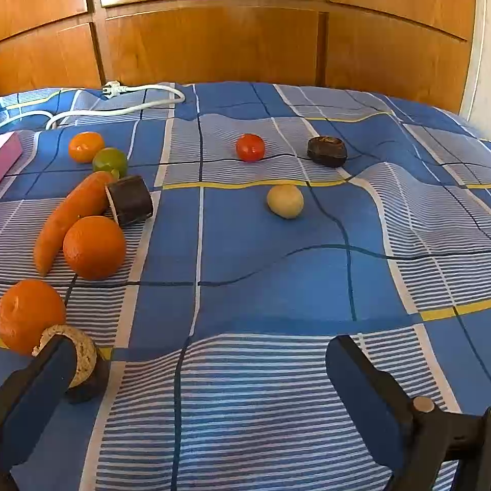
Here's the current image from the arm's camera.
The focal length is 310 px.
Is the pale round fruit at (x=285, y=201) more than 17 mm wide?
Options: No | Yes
Yes
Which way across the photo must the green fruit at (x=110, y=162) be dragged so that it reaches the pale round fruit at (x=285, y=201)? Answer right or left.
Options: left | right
right
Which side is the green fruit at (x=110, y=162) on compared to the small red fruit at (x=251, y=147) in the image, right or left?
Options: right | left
left
